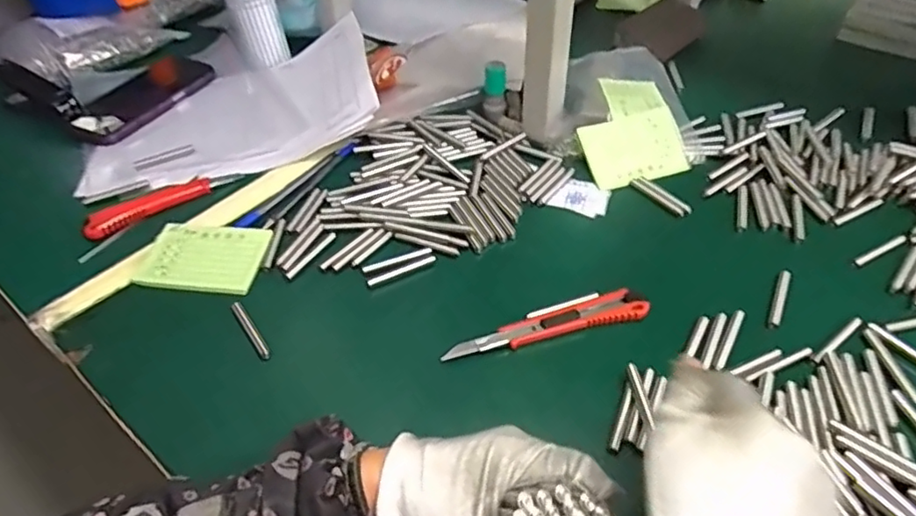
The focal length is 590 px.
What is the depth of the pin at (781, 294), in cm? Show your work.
Edge pixels: (786, 270), (772, 327)
True size parallel to the image plane: about 4.5 cm
Size in the image = sqrt((786 - 772)^2 + (327 - 270)^2) = 59 px
Depth = focal length * true size / size in the image = 590 * 4.5 / 59 = 45.0 cm
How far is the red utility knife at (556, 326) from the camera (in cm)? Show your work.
Edge pixels: (445, 352), (650, 304)
True size parallel to the image plane: about 15.2 cm
Size in the image = sqrt((650 - 445)^2 + (352 - 304)^2) = 211 px
Depth = focal length * true size / size in the image = 590 * 15.2 / 211 = 42.5 cm
